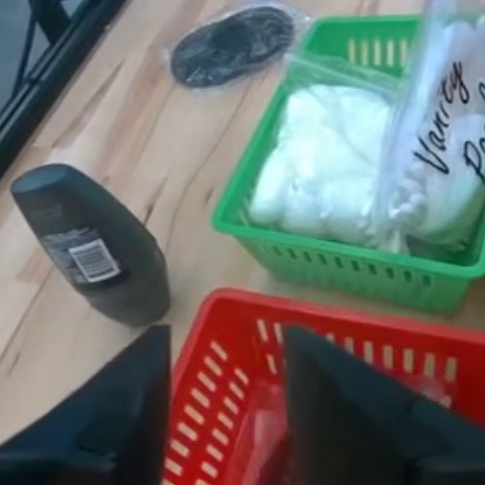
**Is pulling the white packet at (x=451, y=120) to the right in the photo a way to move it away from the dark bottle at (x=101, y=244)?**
Yes.

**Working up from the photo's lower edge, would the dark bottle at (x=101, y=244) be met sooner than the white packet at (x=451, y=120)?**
Yes.

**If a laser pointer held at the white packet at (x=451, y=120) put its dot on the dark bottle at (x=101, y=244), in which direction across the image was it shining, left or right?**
Left.

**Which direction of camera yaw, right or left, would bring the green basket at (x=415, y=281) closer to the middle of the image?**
Right.

